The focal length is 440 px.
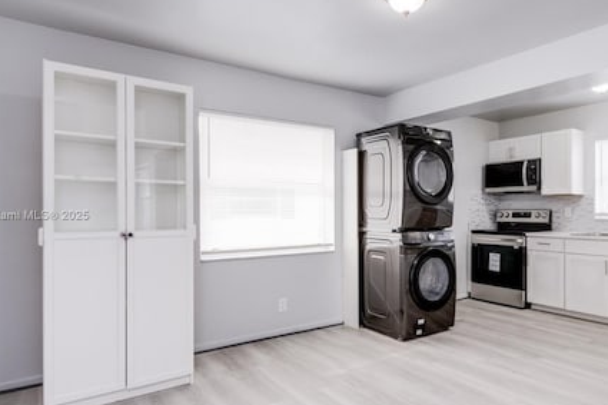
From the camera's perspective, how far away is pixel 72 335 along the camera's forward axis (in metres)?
2.69

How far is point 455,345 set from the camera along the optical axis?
3560 millimetres

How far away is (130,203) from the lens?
2.88 meters

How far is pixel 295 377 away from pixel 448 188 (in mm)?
2169

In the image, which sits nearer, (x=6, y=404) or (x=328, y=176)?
(x=6, y=404)

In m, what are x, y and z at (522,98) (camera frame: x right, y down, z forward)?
(1.79, -0.85, 3.39)

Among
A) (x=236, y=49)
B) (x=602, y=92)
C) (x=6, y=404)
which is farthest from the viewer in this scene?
(x=602, y=92)

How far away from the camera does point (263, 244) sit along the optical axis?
4.09 meters

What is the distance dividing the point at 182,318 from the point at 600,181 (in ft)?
15.4

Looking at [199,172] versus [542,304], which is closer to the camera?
[199,172]

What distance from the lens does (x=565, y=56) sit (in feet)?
9.48

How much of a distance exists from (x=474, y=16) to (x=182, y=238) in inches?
93.0

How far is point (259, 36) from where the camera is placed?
125 inches

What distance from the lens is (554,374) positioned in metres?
2.83

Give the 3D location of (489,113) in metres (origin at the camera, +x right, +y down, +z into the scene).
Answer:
(2.39, -1.14, 5.39)

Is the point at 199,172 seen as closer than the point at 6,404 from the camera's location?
No

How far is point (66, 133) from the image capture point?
278 cm

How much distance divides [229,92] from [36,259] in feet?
6.12

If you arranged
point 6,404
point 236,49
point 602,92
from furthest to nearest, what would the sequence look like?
point 602,92, point 236,49, point 6,404

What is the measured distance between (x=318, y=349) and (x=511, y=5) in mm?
2868

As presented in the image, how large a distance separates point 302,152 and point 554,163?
9.78 feet

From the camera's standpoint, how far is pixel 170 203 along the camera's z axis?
321 cm

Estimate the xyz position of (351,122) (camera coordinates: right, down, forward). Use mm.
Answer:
(504, -822, 4513)
